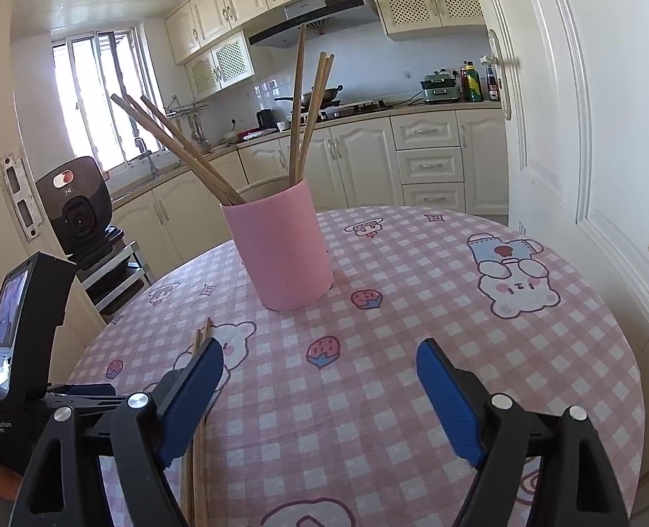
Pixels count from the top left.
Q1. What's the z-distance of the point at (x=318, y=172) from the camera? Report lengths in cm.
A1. The camera is 198.0 centimetres from the point at (x=318, y=172).

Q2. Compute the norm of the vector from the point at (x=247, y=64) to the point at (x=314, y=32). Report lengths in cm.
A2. Roughly 60.4 centimetres in a straight line.

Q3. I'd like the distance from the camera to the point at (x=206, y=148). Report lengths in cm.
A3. Looks like 245.0 centimetres.

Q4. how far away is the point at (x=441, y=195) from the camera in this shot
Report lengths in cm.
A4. That's 171.7 centimetres.

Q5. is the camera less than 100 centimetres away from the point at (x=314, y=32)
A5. no

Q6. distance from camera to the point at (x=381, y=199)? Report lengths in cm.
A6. Depth: 190.9 centimetres.

